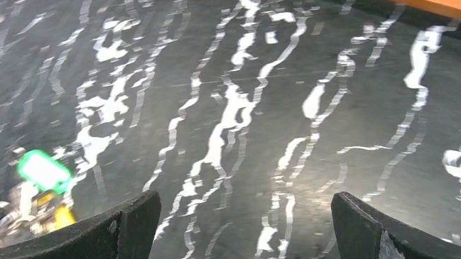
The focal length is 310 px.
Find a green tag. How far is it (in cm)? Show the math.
Location: (41, 170)
Endpoints: (36, 185), (53, 160)
Size in the image = √((53 − 36)² + (185 − 160)²) = 30 px
Physical size ≈ 2.4 cm
Distance from the camera = focal length × physical size ÷ size in the image = 310 × 2.4 ÷ 30 = 24.8 cm
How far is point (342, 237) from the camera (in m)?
0.13
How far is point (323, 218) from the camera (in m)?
0.20
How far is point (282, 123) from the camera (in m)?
0.22
